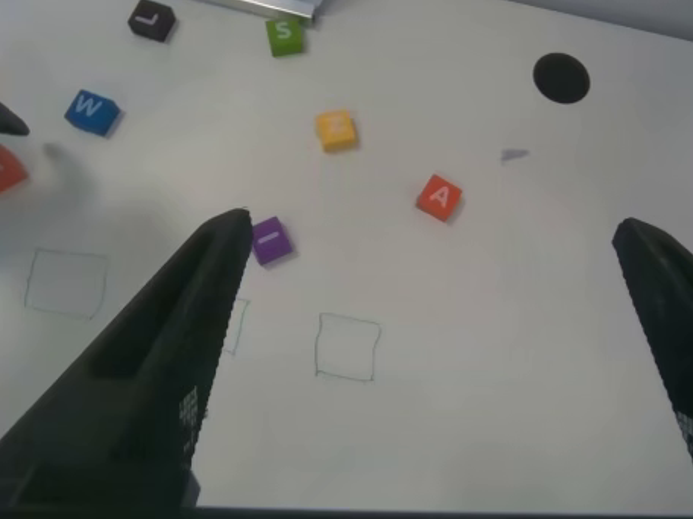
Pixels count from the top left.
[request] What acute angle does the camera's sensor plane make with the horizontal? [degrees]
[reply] 15°
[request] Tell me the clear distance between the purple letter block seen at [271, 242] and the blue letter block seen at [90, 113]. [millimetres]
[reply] 157 mm
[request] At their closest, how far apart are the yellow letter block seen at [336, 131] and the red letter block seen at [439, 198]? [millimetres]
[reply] 73 mm
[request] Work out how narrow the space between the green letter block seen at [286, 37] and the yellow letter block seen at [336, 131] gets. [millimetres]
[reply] 74 mm
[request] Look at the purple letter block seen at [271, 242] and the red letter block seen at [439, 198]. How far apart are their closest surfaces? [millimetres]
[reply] 112 mm
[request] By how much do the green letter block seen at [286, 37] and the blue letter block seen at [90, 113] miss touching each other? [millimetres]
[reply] 142 mm
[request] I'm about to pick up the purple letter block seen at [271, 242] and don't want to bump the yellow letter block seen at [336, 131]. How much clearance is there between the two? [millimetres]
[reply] 77 mm
